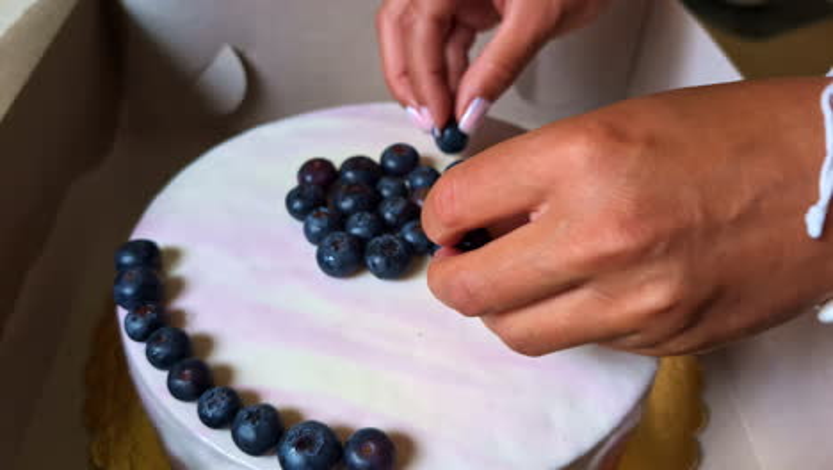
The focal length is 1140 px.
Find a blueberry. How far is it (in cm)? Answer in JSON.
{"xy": [257, 429], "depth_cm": 34.3}
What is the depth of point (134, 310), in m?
0.382
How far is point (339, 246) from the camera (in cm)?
39.7
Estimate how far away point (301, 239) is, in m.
0.421
